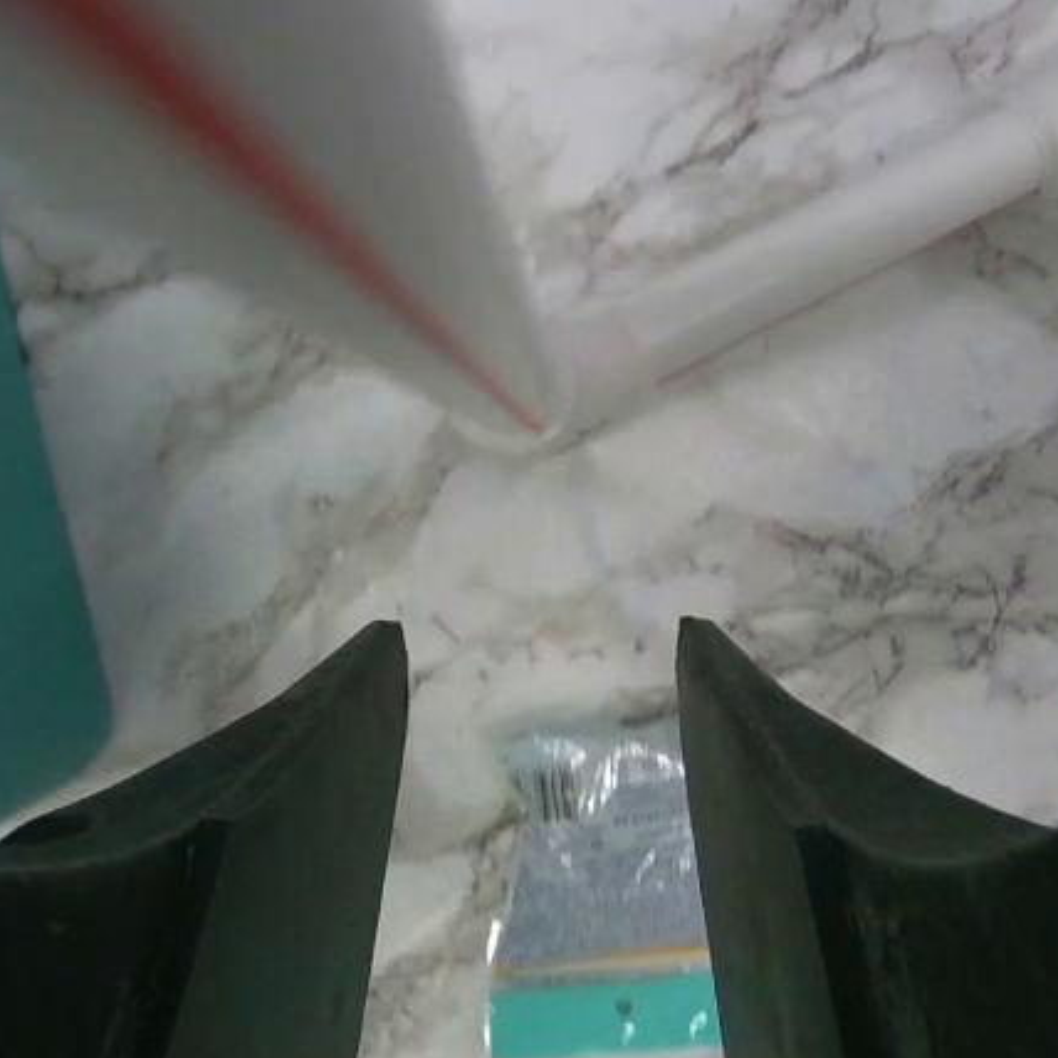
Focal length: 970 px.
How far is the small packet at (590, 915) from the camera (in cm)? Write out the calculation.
Real size ≈ 9.4 cm
Opposite edges: (571, 728), (604, 1053)
Apparent size = √((604 − 571)² + (1053 − 728)²) = 327 px
Distance from the camera = focal length × real size ÷ apparent size = 970 × 9.4 ÷ 327 = 27.9 cm
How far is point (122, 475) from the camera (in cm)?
28.6
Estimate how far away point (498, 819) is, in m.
0.285
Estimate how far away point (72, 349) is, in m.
0.286
